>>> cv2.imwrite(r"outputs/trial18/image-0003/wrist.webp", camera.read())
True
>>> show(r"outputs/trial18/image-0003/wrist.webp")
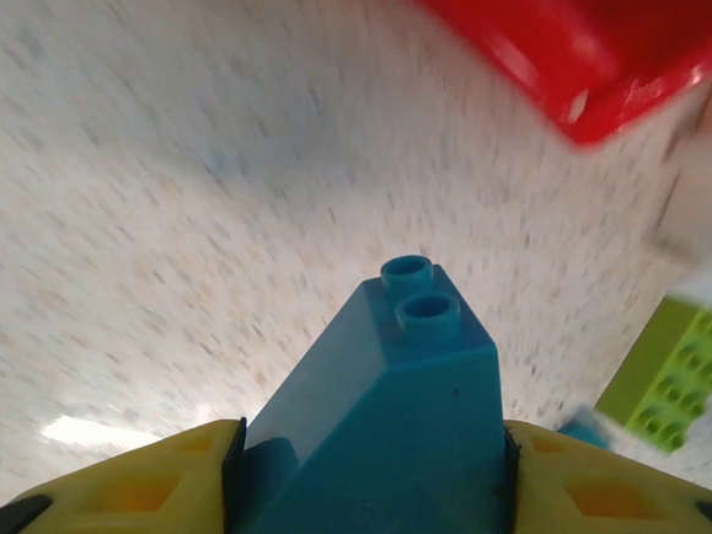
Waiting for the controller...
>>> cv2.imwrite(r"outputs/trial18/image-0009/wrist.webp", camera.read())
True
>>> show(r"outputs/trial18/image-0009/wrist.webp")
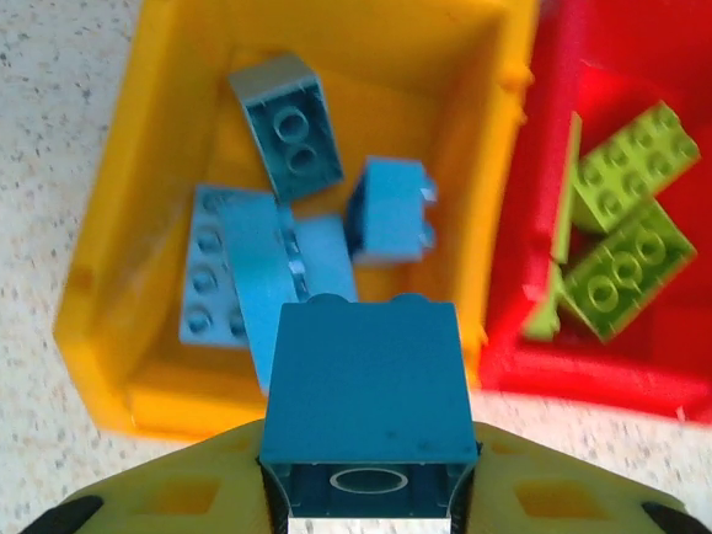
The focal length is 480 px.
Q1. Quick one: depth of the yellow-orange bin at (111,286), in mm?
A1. 141 millimeters

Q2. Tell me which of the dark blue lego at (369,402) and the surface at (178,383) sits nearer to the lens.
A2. the dark blue lego at (369,402)

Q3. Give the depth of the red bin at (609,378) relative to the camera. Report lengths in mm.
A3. 188 millimeters

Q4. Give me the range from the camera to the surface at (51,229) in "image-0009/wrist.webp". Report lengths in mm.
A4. 206 millimeters

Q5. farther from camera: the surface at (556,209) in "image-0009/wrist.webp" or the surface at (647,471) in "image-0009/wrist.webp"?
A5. the surface at (647,471) in "image-0009/wrist.webp"

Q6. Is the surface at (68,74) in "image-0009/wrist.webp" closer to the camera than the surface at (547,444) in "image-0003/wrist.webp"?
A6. no

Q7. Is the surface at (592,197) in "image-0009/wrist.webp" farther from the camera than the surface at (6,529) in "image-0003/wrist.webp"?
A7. yes

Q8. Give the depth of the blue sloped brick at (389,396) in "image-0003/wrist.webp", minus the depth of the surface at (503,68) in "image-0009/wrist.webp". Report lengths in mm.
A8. -84 millimeters

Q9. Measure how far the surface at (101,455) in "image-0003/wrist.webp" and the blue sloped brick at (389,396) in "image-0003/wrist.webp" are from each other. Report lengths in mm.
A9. 148 millimeters

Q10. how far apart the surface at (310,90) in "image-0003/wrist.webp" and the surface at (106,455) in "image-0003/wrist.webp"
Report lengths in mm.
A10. 149 millimeters

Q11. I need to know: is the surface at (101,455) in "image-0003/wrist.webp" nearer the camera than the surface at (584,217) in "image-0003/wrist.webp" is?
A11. yes

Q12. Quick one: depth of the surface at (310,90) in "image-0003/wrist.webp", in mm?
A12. 167 millimeters

